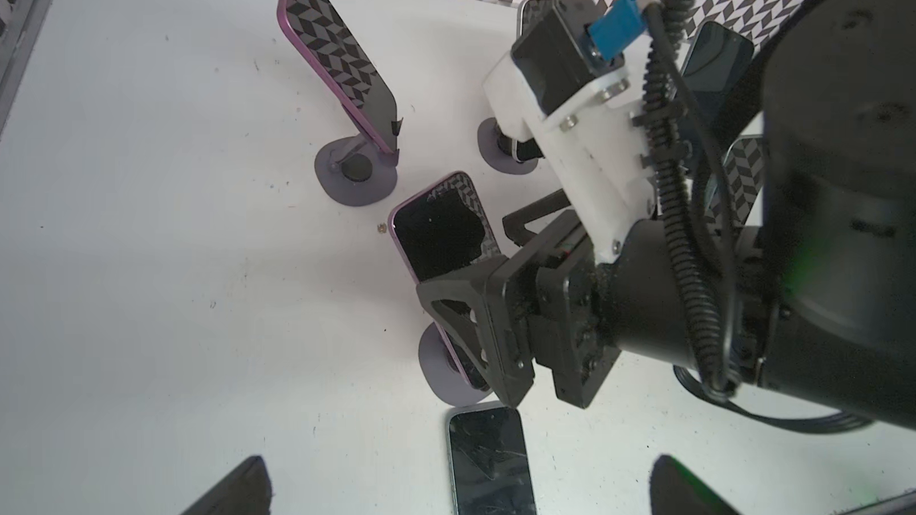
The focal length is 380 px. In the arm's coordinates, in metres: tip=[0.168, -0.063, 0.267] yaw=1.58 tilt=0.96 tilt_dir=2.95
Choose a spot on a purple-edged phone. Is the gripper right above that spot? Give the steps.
Purple-edged phone: pixel (438, 226)
Spot straight below the gripper: (360, 457)
Offset right in the picture ≈ 0.032 m
Offset up in the picture ≈ 0.140 m
Picture right, in the arm's axes = (cos(yaw), sin(yaw)) = (cos(1.58), sin(1.58)) = (-0.009, 1.000)
Picture up, in the arm's axes = (-sin(yaw), cos(yaw)) = (-1.000, -0.009)
Move = offset right · picture right + offset up · picture up = 0.032 · (-0.009, 1.000) + 0.140 · (-1.000, -0.009) = (-0.140, 0.031) m
Goal = tip + move = (0.168, -0.063) + (-0.140, 0.031) = (0.028, -0.032) m
Distance to move = √((-0.140)² + 0.031²) = 0.143 m
Lined up (within 0.02 m)? 0.143 ≥ 0.02, so no
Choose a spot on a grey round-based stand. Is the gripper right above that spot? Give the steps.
Grey round-based stand: pixel (446, 382)
Spot straight below the gripper: (360, 457)
Offset right in the picture ≈ 0.074 m
Offset up in the picture ≈ 0.058 m
Picture right, in the arm's axes = (cos(yaw), sin(yaw)) = (cos(1.58), sin(1.58)) = (-0.009, 1.000)
Picture up, in the arm's axes = (-sin(yaw), cos(yaw)) = (-1.000, -0.009)
Move = offset right · picture right + offset up · picture up = 0.074 · (-0.009, 1.000) + 0.058 · (-1.000, -0.009) = (-0.059, 0.073) m
Goal = tip + move = (0.168, -0.063) + (-0.059, 0.073) = (0.109, 0.010) m
Distance to move = √((-0.059)² + 0.073²) = 0.094 m
Lined up (within 0.02 m)? 0.094 ≥ 0.02, so no
